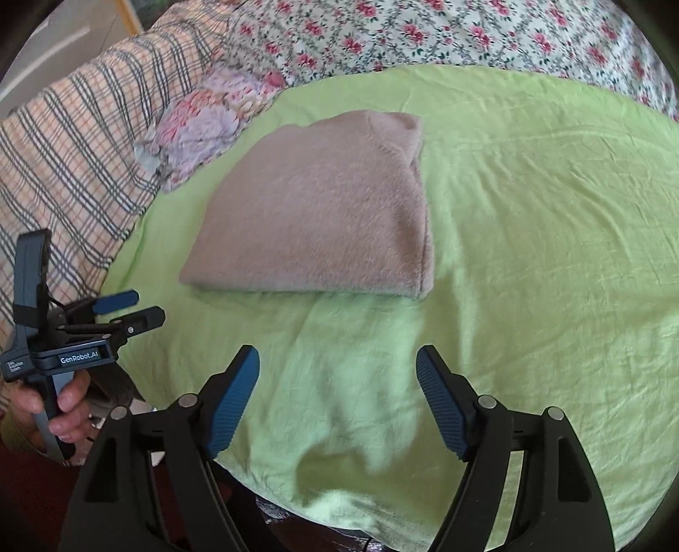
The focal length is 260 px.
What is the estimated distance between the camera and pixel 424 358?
0.338 feet

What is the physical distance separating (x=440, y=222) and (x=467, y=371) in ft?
0.436

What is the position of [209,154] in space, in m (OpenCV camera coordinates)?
(-0.307, -0.313, 0.525)

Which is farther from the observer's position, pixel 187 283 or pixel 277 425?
pixel 187 283

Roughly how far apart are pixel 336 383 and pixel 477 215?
182mm

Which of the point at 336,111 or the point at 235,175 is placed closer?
the point at 235,175

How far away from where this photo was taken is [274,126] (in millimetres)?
497

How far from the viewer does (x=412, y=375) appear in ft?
0.491

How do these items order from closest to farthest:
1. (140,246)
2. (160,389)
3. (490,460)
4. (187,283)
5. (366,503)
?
(490,460), (366,503), (160,389), (187,283), (140,246)

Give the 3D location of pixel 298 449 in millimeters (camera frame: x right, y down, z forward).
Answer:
(-24, 104, 141)

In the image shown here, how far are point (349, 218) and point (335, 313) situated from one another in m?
0.073

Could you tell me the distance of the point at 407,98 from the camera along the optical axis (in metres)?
0.367

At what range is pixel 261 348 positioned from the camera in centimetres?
18.4

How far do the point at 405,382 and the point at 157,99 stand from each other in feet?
2.635

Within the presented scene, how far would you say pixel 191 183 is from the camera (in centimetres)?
46.9

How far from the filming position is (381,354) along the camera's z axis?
16.1 centimetres

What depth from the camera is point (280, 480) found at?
0.427ft
